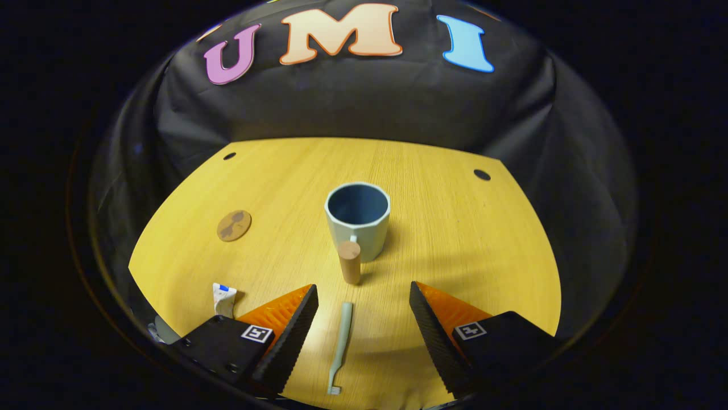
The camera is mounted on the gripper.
the spot at column 380, row 206 observed depth:
9.9 inches
the spot at column 461, row 103 observed depth:
16.2 inches
the spot at column 362, row 254 observed depth:
9.4 inches
the spot at column 278, row 229 observed depth:
12.1 inches
